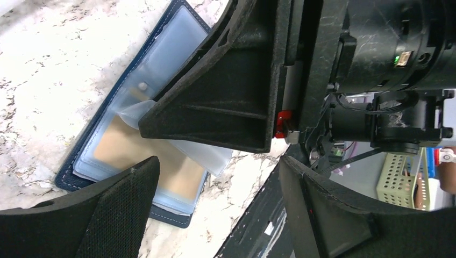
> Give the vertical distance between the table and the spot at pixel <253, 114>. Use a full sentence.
The spot at pixel <253, 114> is 0.088 metres above the table.
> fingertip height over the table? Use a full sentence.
The fingertips are 0.056 metres off the table.
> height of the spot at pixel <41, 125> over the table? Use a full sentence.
Measured up from the table, the spot at pixel <41, 125> is at 0.000 metres.
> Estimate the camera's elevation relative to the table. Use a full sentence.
The lens's height over the table is 0.167 metres.
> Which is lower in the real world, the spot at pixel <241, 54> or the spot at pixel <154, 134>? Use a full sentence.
The one that's lower is the spot at pixel <154, 134>.
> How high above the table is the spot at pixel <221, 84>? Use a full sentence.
Relative to the table, the height of the spot at pixel <221, 84> is 0.078 metres.
